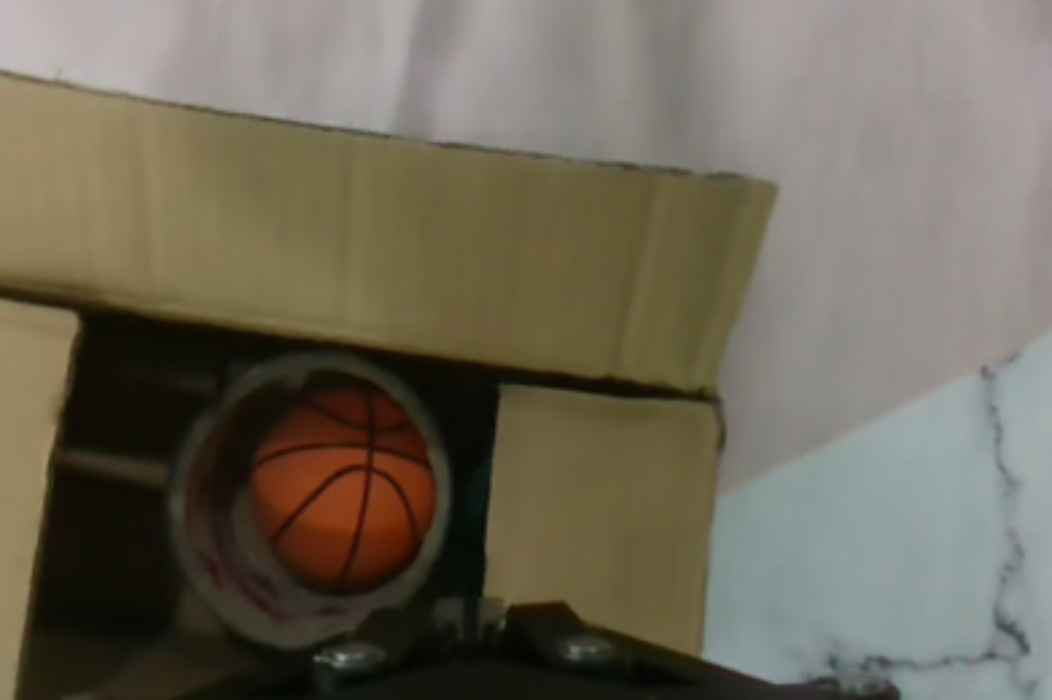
For a two-finger grasp, how wide is the small basketball (millimetres)? Reply in plain English.

The true width of the small basketball is 55 millimeters.

